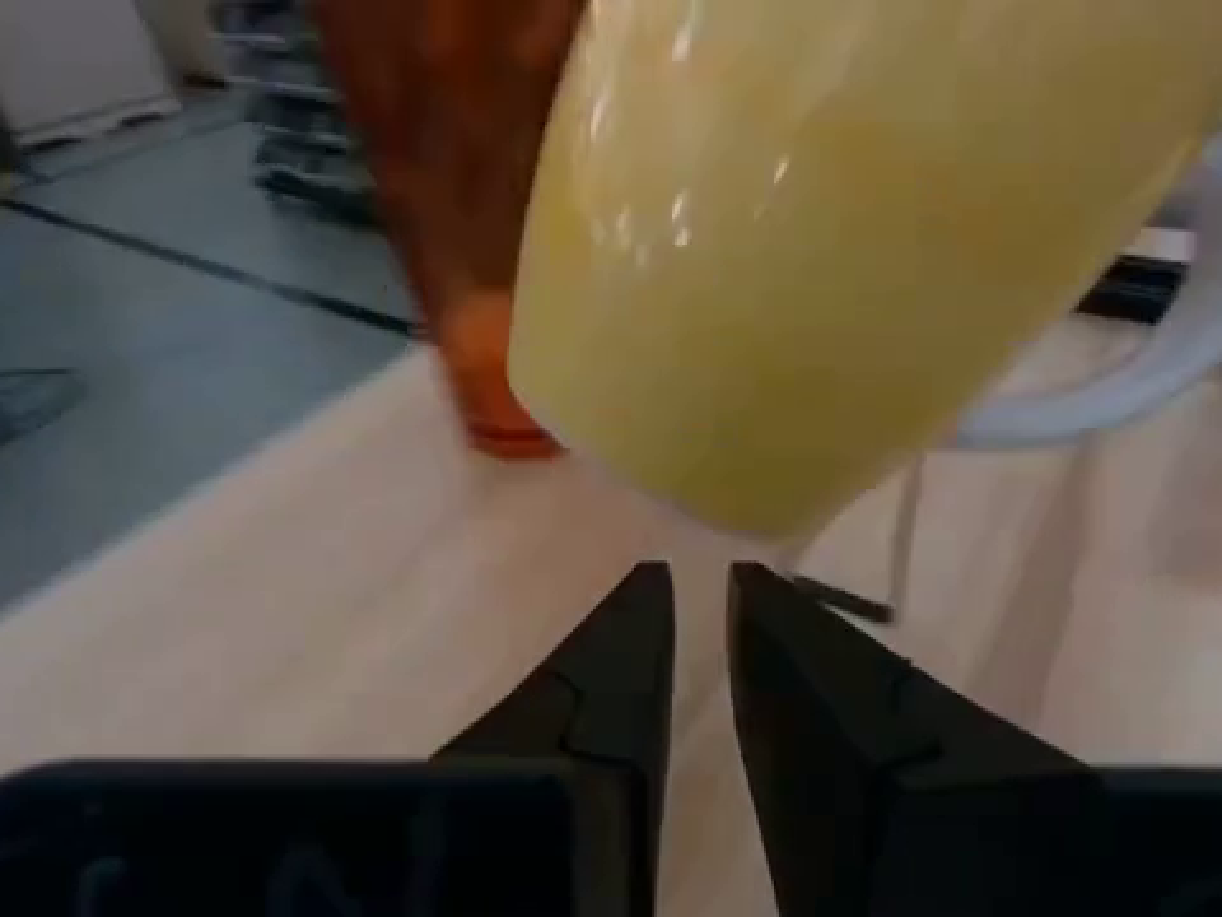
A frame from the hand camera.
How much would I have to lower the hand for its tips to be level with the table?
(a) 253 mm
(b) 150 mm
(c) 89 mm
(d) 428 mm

(c) 89 mm

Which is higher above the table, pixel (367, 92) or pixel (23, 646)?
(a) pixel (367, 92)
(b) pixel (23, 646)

(a) pixel (367, 92)

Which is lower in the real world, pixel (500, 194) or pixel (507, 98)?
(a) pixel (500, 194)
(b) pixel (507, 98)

(a) pixel (500, 194)

